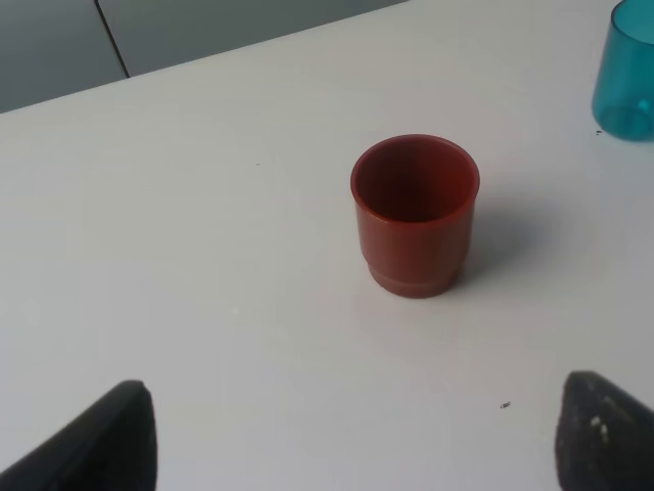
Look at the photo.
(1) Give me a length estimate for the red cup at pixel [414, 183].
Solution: Approximately 108 millimetres.
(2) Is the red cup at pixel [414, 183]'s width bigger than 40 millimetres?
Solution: Yep.
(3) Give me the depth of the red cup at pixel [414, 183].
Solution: Close to 431 millimetres.
